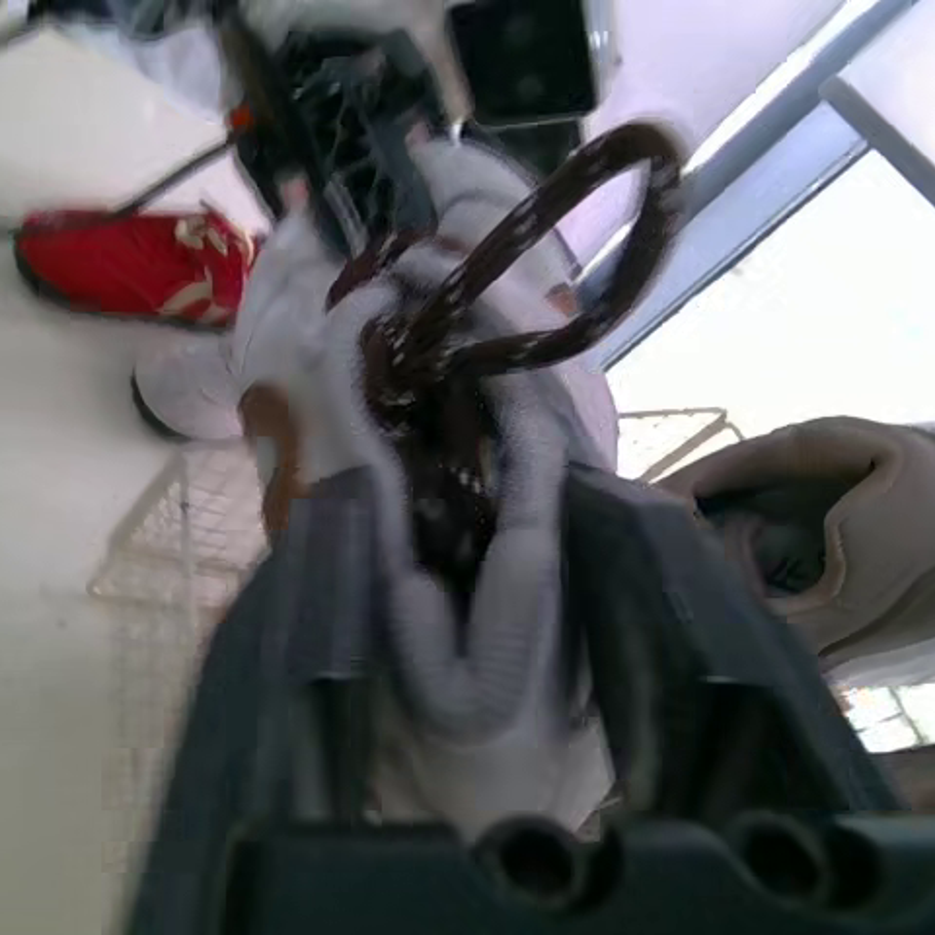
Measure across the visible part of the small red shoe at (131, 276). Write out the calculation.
Actual span: about 6.1 cm
Edge pixels: (126, 318), (139, 215)
Span in pixels = sqrt((139 - 126)^2 + (318 - 215)^2) = 104 px
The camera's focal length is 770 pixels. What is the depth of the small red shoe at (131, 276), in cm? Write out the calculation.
Distance = focal length * actual span / span in pixels = 770 * 6.1 / 104 = 45.2 cm
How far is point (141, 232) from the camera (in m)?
0.44
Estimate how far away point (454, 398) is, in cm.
9.6
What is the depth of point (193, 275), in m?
0.44
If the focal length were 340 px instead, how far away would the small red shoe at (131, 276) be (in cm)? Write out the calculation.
Distance = focal length * actual span / span in pixels = 340 * 6.1 / 104 = 19.9 cm
